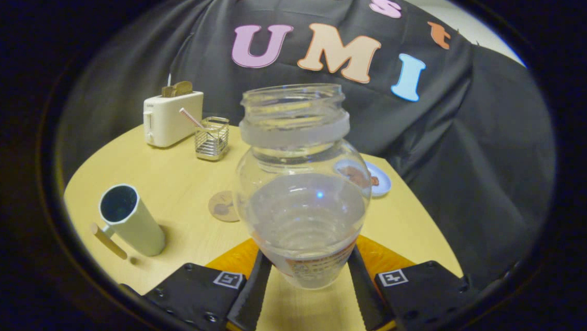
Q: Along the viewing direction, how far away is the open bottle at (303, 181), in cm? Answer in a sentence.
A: The open bottle at (303, 181) lies at roughly 6.6 cm from the camera.
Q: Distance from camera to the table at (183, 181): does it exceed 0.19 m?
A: yes
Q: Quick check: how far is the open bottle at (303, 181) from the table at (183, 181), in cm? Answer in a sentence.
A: The segment joining the open bottle at (303, 181) and the table at (183, 181) has a length of 35.1 cm.
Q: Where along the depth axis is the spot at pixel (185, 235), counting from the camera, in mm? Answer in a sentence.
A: The spot at pixel (185, 235) appears at a camera distance of 205 mm.
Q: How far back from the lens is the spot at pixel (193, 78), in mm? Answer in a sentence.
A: The spot at pixel (193, 78) sits 742 mm from the camera.
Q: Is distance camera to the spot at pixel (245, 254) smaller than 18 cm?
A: yes
